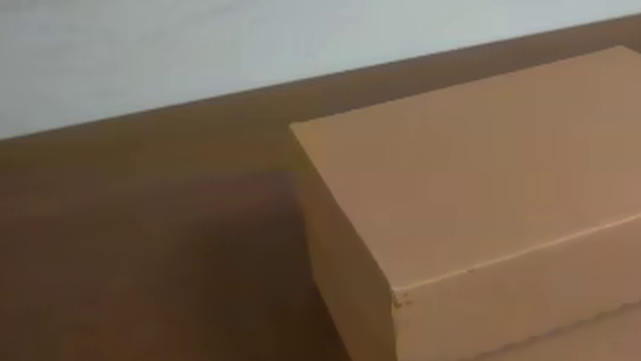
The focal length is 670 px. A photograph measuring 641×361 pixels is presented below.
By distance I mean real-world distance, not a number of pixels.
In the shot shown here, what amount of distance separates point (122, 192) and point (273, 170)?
11.1 centimetres

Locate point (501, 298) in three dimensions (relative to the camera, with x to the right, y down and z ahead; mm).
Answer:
(64, 41, 236)

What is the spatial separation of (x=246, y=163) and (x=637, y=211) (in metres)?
0.319

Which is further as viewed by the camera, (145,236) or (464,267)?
(145,236)

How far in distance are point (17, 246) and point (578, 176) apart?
35.9 centimetres

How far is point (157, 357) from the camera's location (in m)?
0.347

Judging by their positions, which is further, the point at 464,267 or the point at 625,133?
the point at 625,133

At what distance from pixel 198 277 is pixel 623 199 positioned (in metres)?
0.244

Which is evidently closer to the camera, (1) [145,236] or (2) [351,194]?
(2) [351,194]

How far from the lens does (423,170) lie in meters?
0.280

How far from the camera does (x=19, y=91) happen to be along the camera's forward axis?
588 mm

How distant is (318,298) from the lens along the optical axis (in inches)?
14.55

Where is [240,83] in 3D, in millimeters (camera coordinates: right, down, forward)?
(-75, -92, 629)

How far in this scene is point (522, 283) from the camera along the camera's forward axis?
9.25 inches

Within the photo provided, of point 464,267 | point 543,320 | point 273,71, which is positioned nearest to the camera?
point 464,267

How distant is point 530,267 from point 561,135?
0.083 metres

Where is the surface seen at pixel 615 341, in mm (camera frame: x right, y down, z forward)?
(121, 66, 276)

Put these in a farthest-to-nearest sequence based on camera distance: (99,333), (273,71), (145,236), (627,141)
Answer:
(273,71) → (145,236) → (99,333) → (627,141)

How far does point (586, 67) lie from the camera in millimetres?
344

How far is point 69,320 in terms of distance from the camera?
37.9 centimetres

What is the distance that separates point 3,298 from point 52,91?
0.807 ft

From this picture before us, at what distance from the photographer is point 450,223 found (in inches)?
9.65

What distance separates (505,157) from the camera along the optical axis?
0.919 feet
